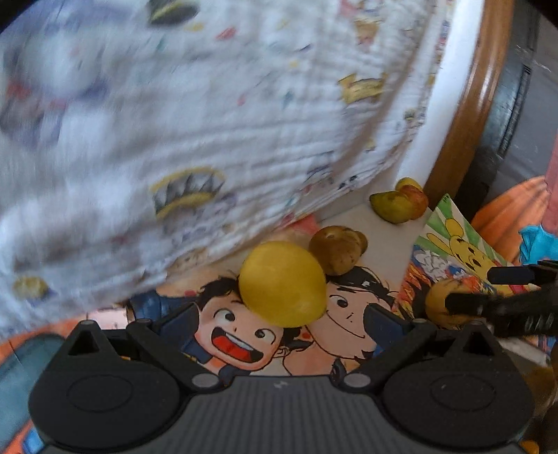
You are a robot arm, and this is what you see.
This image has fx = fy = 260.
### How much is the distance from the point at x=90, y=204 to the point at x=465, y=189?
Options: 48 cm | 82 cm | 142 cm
82 cm

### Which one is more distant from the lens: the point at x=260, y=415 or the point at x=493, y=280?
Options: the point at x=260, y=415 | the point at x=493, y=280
the point at x=493, y=280

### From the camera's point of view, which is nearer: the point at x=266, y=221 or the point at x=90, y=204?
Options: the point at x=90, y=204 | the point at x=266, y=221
the point at x=90, y=204

